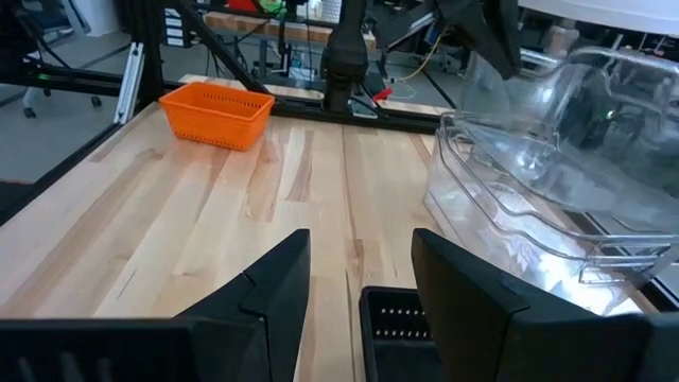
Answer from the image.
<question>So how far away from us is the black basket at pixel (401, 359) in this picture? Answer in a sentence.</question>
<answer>The camera depth at the black basket is 11 inches.</answer>
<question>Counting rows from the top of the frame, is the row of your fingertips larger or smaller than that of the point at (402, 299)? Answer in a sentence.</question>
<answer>The row number is smaller for the fingertips.</answer>
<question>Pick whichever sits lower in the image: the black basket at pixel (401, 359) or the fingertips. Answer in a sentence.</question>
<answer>In the image, the black basket at pixel (401, 359) appears lower than the fingertips.</answer>
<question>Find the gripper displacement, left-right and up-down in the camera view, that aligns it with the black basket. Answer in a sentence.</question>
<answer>The end effector points straight at the black basket after shifting 2 inches right and 7 inches down.</answer>
